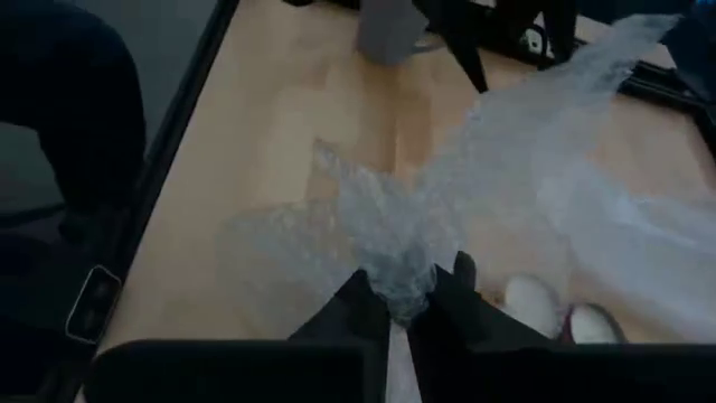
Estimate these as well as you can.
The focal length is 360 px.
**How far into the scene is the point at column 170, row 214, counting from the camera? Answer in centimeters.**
30.0 cm

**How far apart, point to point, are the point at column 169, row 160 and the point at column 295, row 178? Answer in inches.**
4.5 in

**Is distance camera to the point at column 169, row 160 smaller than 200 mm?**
No

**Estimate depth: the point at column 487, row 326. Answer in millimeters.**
62 mm

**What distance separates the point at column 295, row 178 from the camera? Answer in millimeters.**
349 mm

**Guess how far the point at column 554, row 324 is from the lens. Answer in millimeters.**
309 mm

